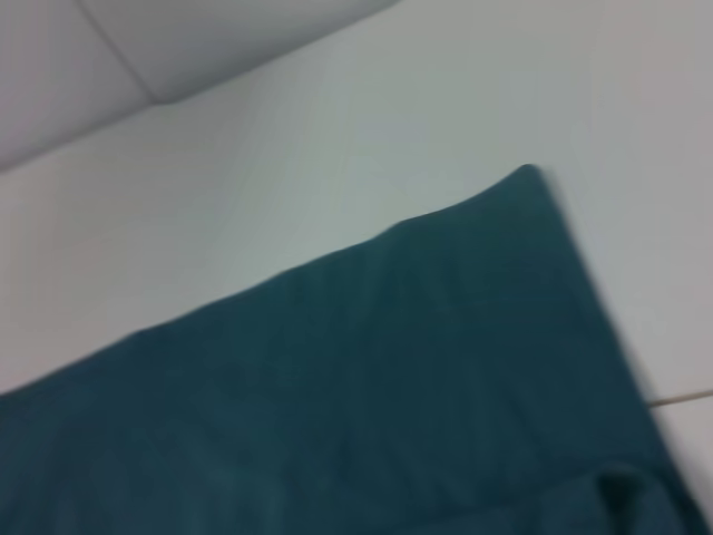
the spot at column 457, row 251 further from lens than the pale wall panel at pixel column 213, row 38
(Y/N)
=> N
The spot at column 224, row 172 or the spot at column 514, row 505, farther from camera?
=> the spot at column 224, row 172
Not the pixel distance, the real one: how far is the pale wall panel at pixel column 213, row 38 from the spot at column 514, row 505?
=> roughly 68 centimetres
